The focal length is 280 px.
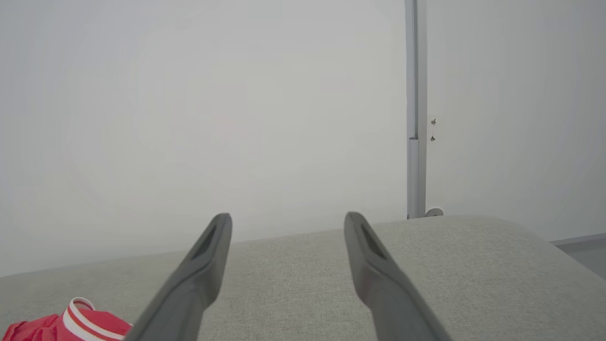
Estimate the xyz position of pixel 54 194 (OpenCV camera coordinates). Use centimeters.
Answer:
(-55.8, 5.3, 57.9)

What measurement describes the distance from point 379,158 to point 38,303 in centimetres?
67.1

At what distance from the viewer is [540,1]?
2.033 feet

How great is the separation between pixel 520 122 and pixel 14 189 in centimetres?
118.7

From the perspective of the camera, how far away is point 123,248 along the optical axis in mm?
634

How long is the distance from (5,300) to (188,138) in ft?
1.395

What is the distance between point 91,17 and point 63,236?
1.612 ft

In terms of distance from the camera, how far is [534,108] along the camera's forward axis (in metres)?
0.692

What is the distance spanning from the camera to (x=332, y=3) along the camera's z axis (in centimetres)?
53.2

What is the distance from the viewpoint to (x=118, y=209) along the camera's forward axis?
60.5 cm

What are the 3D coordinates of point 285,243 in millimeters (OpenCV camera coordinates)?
(-31, 125, 478)

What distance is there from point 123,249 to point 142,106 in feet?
1.141

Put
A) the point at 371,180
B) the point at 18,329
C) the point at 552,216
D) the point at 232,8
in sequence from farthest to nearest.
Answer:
the point at 552,216
the point at 371,180
the point at 232,8
the point at 18,329

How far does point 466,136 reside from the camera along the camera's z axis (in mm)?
694

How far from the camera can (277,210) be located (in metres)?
0.647

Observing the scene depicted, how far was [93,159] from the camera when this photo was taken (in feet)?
1.858

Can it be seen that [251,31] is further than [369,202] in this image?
No

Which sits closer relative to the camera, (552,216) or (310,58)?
(310,58)

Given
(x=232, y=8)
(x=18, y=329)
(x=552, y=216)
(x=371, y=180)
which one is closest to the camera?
(x=18, y=329)

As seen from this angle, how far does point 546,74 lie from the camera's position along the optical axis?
670 mm

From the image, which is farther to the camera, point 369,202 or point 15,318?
point 369,202

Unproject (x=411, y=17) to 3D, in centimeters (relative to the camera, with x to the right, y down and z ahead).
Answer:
(22.2, -31.3, 58.5)

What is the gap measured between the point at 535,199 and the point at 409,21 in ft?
1.902
